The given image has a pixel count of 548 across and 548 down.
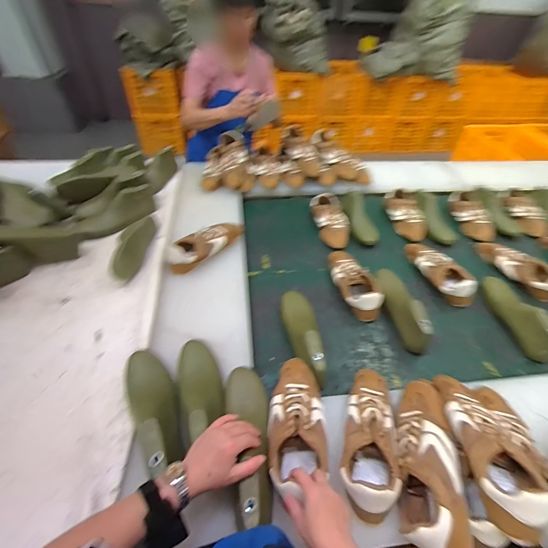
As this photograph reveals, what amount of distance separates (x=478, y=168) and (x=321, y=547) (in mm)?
1820

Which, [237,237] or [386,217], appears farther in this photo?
[386,217]

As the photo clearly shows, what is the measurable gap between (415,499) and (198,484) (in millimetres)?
371

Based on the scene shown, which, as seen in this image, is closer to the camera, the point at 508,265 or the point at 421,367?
the point at 421,367

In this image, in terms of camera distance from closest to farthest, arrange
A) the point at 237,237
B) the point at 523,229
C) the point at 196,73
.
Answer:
the point at 237,237 < the point at 523,229 < the point at 196,73

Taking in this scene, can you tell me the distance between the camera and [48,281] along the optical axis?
75.0cm

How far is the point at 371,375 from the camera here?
624 millimetres

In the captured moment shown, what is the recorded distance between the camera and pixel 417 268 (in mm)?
952

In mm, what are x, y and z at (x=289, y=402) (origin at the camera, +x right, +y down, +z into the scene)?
(30, 250, 566)

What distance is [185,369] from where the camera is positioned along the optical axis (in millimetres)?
596

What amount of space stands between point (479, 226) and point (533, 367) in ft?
1.84

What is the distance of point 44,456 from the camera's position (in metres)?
0.53

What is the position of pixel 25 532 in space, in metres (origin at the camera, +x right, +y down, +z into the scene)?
(-0.390, 0.405, 0.457)

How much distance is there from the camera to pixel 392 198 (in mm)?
1171

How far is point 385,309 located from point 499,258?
49.1 cm

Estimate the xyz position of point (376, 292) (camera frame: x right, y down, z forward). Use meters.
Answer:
(0.285, 0.052, 0.808)

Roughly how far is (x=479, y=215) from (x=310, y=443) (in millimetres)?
1097

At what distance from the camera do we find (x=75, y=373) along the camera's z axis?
62.9 cm

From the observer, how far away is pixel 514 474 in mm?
464

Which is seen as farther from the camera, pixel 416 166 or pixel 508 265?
pixel 416 166

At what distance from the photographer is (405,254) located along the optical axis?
0.99m

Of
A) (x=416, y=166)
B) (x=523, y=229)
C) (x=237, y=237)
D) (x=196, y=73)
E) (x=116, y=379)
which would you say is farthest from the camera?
(x=416, y=166)

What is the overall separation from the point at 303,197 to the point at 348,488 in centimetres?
102.8
